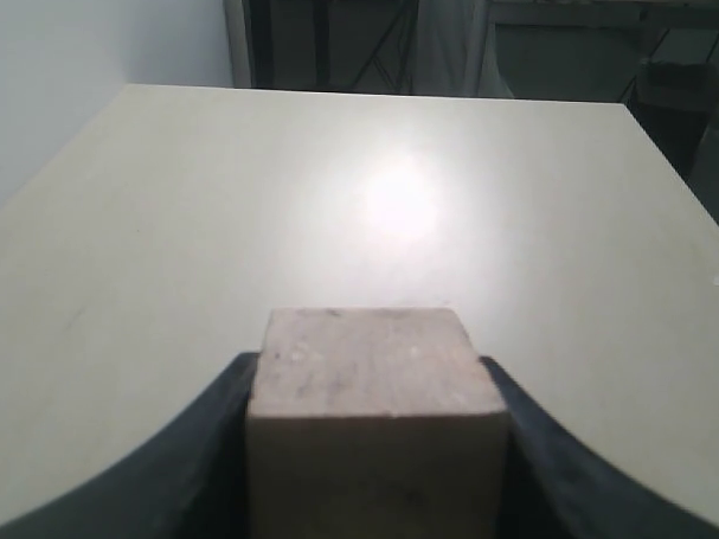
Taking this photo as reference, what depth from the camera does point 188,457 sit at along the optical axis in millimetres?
78

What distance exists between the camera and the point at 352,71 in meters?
2.629

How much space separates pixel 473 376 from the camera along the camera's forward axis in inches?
3.90

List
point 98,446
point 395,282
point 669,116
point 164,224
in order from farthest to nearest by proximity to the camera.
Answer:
point 669,116 > point 164,224 > point 395,282 > point 98,446

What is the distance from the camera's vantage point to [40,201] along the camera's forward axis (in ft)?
1.871

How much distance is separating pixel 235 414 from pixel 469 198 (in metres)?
0.531

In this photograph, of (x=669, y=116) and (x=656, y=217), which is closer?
(x=656, y=217)

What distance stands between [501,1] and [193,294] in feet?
4.195

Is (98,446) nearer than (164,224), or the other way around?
(98,446)

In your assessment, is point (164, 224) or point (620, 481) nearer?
point (620, 481)

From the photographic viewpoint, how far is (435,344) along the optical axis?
110mm

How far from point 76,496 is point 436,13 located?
7.310 feet

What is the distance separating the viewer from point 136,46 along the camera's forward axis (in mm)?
836

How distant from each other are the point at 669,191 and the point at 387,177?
298mm

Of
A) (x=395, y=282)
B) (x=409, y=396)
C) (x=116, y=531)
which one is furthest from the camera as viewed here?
(x=395, y=282)

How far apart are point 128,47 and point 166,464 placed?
86.0cm

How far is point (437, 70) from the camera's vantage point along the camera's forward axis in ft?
7.074

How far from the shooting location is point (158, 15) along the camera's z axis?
908 millimetres

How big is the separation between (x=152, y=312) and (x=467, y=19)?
1655 mm

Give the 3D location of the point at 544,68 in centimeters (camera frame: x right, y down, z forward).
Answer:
(73.0, -79.6, 227.5)

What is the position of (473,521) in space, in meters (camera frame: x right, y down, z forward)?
(0.012, 0.027, 0.065)

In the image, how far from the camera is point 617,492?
7.3 cm

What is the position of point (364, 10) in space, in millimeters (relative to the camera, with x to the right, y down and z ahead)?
(28, -1538, 3402)
